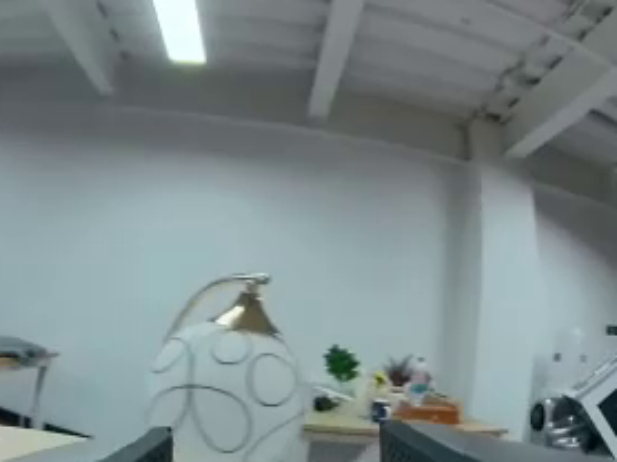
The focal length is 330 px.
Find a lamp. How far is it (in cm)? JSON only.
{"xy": [227, 392], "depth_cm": 21.7}
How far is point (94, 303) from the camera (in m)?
2.23
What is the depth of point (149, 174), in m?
2.44
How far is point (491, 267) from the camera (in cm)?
229.0
